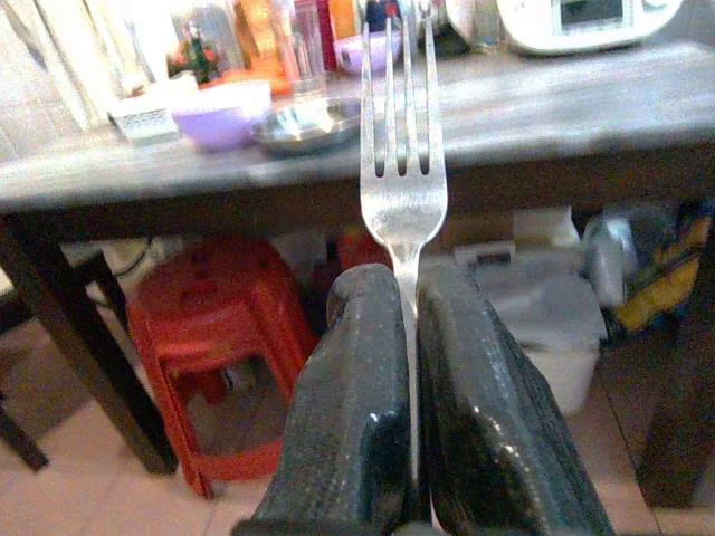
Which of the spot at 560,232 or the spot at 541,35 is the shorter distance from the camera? The spot at 541,35, I think.
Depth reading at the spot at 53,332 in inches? I'd say 31.6 inches.
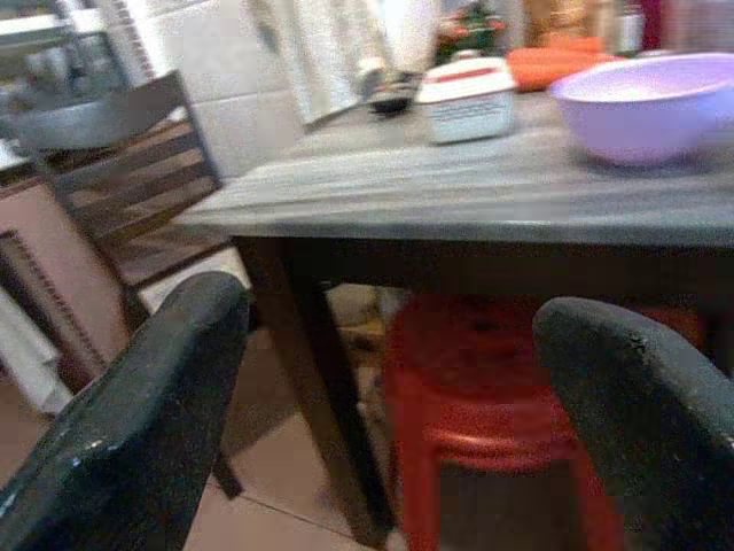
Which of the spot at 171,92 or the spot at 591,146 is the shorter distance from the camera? The spot at 591,146, I think.
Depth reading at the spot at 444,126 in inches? I'd say 19.6 inches.
